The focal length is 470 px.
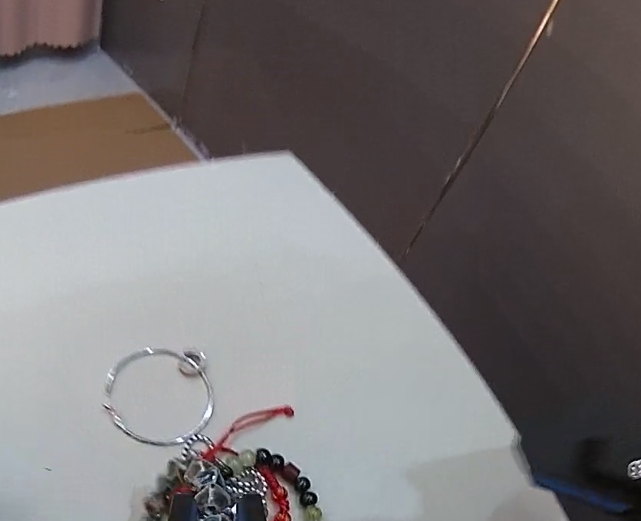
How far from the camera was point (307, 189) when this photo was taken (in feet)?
1.197

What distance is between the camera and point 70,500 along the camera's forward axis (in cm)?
15.3

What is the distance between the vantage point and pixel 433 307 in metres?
0.745

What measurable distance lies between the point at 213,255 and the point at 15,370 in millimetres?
135

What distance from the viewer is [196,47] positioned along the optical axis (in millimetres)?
1090

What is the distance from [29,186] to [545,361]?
1042 millimetres

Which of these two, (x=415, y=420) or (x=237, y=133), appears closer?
(x=415, y=420)

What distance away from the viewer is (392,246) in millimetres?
790

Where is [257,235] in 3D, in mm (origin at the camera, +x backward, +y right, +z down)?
(-307, -40, -17)

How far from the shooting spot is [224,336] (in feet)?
0.794

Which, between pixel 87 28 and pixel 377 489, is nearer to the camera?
pixel 377 489

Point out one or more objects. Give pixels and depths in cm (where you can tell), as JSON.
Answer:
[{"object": "white table", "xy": [26, 329], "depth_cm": 20.0}, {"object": "silver ring bracelet", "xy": [159, 394]}, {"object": "dark wall", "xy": [439, 44], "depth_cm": 63.8}]

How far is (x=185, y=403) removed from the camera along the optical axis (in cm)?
20.7

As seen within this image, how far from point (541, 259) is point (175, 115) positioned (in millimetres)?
1019

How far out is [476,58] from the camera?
60.1 centimetres

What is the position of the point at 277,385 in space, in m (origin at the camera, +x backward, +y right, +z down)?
(-0.233, -0.021, 0.063)

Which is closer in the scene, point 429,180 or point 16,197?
point 429,180

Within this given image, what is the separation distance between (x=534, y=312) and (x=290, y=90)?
1.944 feet
